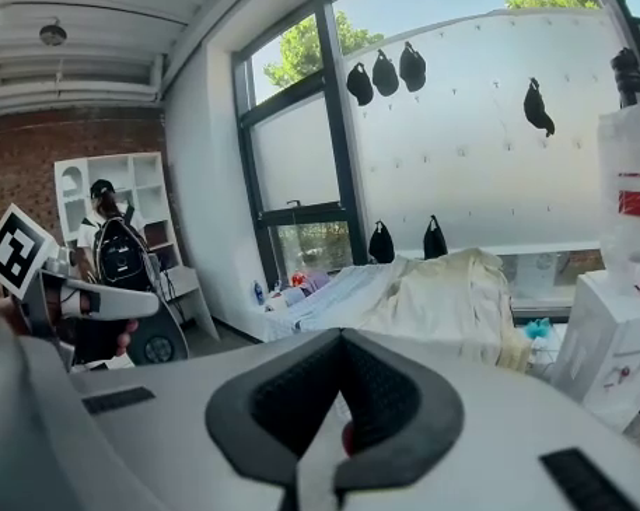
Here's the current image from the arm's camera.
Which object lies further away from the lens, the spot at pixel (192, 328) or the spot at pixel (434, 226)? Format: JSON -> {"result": "spot at pixel (192, 328)"}
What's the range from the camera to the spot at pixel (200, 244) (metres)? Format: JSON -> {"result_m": 1.968}
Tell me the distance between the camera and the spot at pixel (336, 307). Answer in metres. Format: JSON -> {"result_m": 0.622}
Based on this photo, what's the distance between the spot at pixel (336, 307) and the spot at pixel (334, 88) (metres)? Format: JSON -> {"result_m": 1.142}
